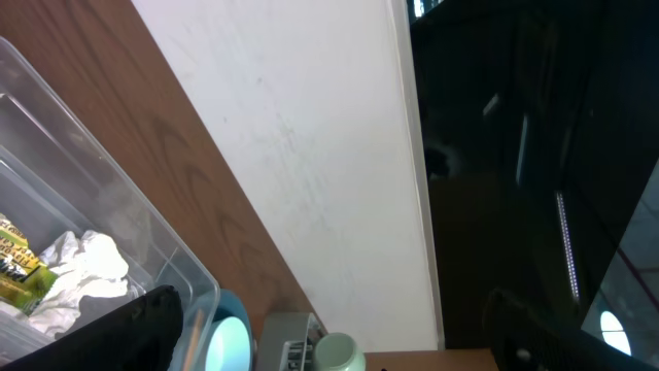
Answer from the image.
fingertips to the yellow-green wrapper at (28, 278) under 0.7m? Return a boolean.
True
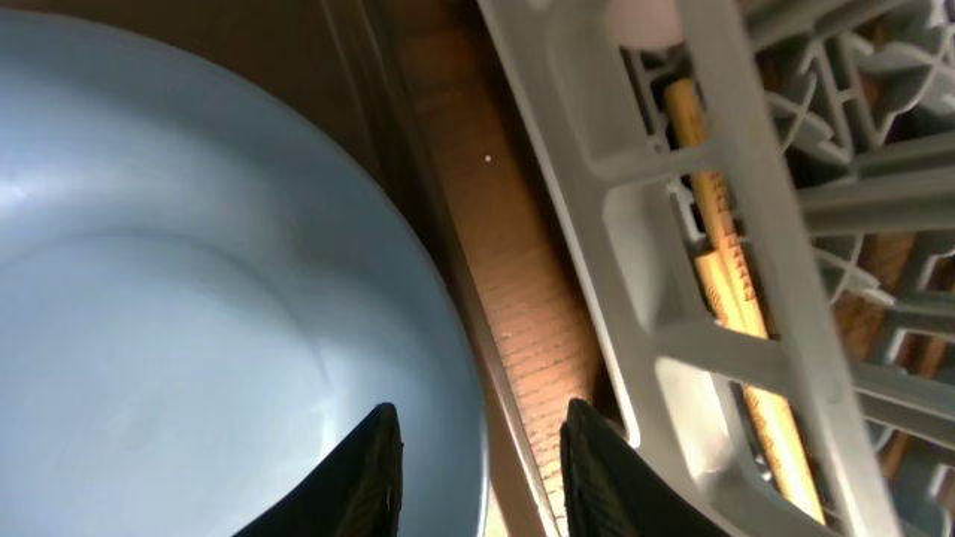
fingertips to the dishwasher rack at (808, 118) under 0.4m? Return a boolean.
True
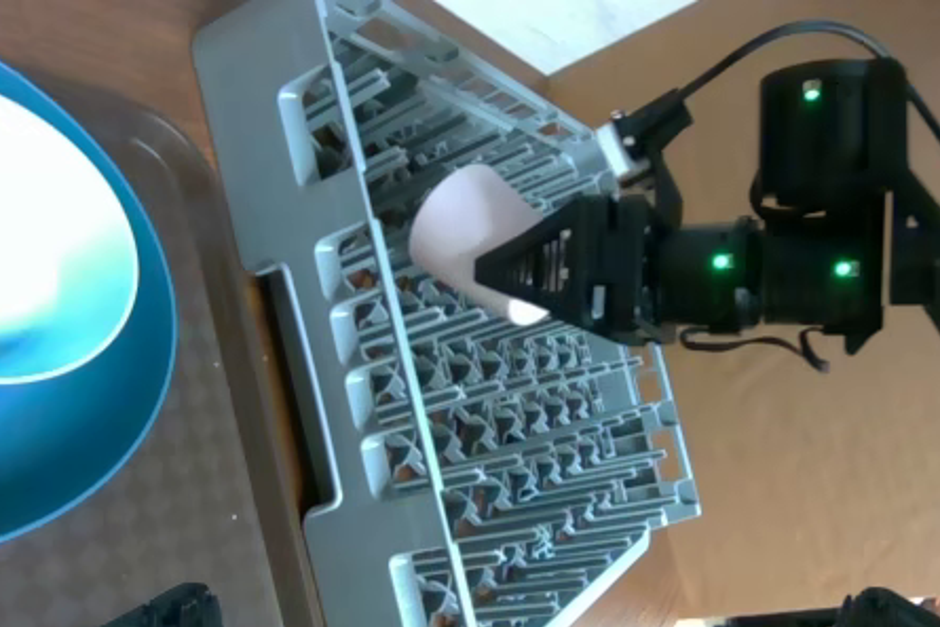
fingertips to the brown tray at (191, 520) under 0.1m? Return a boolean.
False
